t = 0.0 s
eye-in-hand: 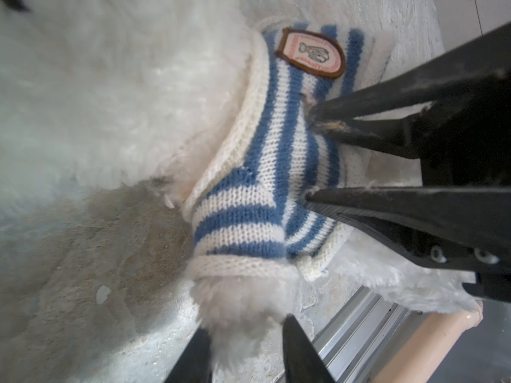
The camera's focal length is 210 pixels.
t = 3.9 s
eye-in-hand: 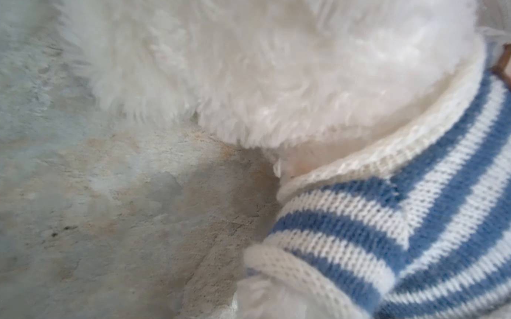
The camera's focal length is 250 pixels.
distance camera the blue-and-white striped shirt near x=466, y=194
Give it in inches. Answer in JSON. {"estimate_in": 2.7}
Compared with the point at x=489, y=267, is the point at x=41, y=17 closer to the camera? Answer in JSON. {"estimate": false}
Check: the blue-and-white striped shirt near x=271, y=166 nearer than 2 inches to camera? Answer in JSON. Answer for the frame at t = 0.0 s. {"estimate": false}
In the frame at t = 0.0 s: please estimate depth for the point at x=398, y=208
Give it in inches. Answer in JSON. {"estimate_in": 3.0}
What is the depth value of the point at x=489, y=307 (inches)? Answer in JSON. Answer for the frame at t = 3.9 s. {"estimate_in": 2.8}
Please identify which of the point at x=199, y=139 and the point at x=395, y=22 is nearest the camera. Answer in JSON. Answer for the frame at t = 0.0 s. {"estimate": "point at x=199, y=139"}
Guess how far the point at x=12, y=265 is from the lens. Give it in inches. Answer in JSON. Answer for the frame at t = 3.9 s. {"estimate_in": 4.0}
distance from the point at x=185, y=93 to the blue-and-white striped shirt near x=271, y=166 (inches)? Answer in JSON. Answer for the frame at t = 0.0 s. {"estimate_in": 1.7}
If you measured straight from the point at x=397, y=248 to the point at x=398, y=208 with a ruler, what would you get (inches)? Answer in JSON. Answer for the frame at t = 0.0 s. {"estimate_in": 1.7}
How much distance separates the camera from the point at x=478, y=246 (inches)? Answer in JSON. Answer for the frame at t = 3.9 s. {"estimate_in": 2.7}
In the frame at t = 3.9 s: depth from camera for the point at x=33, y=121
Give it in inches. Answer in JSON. {"estimate_in": 4.3}
